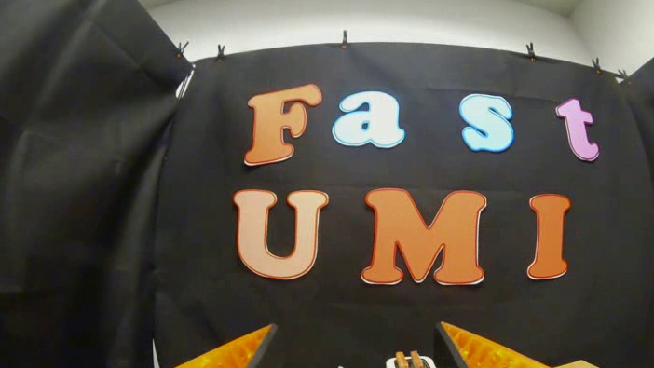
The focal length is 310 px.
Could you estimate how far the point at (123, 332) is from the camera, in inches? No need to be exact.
27 inches
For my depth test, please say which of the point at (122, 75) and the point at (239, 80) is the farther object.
The point at (239, 80)
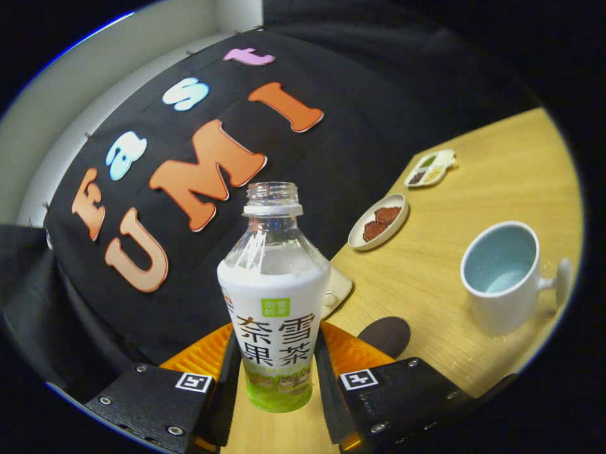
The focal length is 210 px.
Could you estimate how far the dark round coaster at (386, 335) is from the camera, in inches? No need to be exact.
9 inches
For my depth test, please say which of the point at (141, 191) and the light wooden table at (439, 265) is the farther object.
The point at (141, 191)
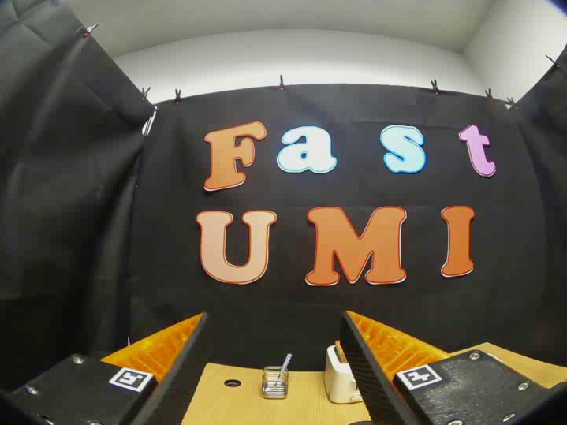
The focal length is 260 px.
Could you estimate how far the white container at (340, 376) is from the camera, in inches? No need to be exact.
19 inches
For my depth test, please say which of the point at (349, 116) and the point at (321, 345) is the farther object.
The point at (349, 116)
